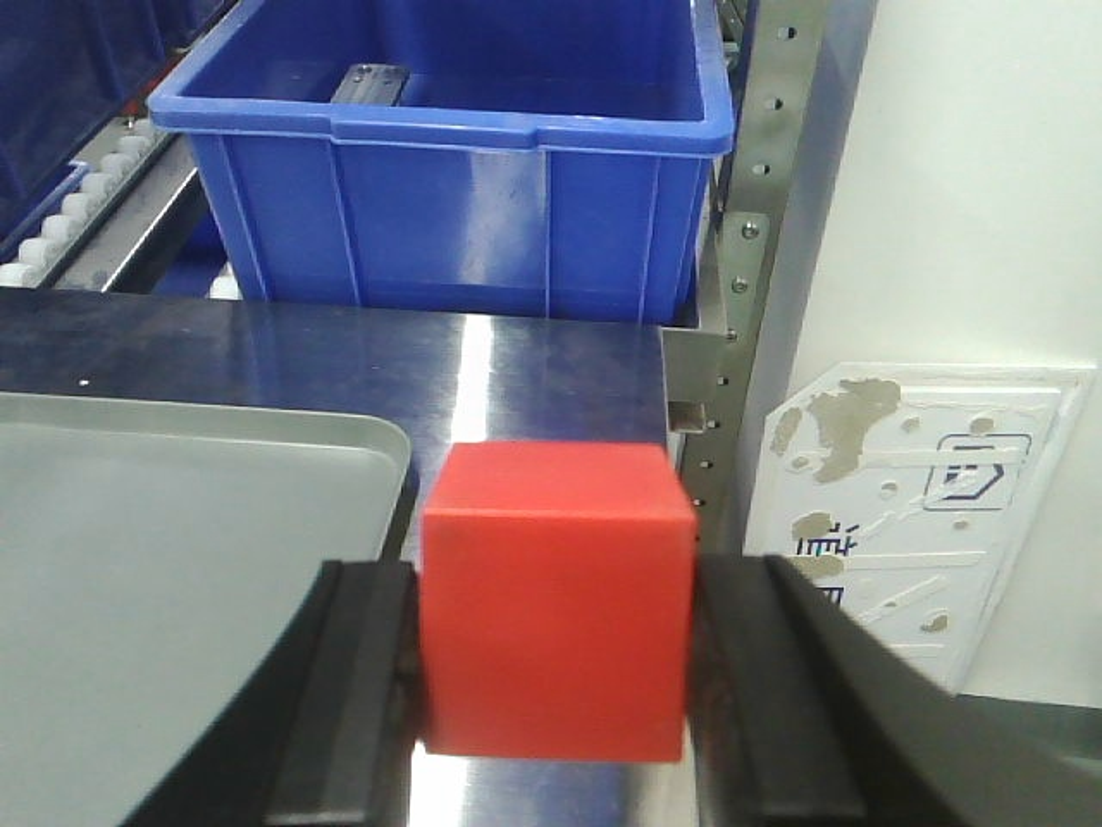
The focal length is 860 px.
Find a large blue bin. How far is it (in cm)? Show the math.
Pixel: (529, 180)
Edges: (198, 161), (710, 161)
Apparent size = 710 - 198 = 512 px
Physical size ≈ 31.2 cm
Distance = focal length * physical size / apparent size = 860 * 31.2 / 512 = 52.4 cm
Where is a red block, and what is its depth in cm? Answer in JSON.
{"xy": [557, 543], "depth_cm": 10.0}
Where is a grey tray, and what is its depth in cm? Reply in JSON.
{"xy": [166, 529], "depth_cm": 39.7}
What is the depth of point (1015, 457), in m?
0.868
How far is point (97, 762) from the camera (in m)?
0.307
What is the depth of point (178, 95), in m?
0.515
